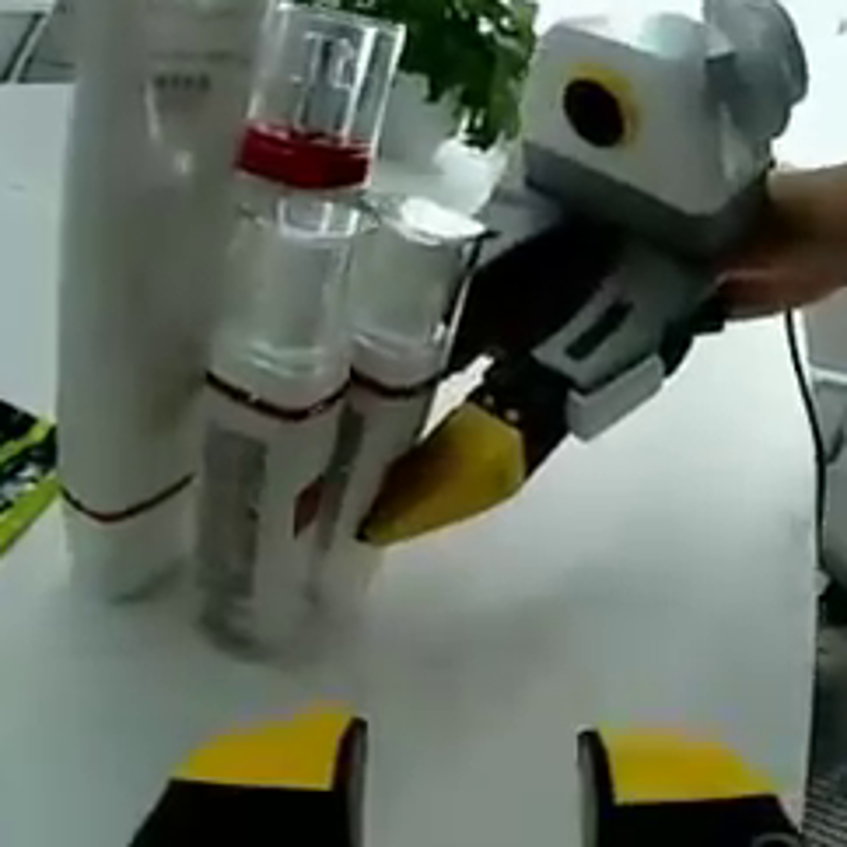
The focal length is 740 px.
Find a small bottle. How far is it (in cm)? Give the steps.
Pixel: (278, 362)
Endpoints: (217, 320), (346, 339)
Apparent size = √((346 − 217)² + (339 − 320)²) = 130 px
Physical size ≈ 2.9 cm
Distance = focal length × physical size / apparent size = 740 × 2.9 / 130 = 16.5 cm
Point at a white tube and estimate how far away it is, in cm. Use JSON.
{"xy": [169, 12], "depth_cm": 13.0}
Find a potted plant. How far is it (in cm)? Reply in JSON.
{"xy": [467, 57], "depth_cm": 89.7}
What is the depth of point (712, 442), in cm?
41.7
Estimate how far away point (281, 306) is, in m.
0.150
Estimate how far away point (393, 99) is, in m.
0.942
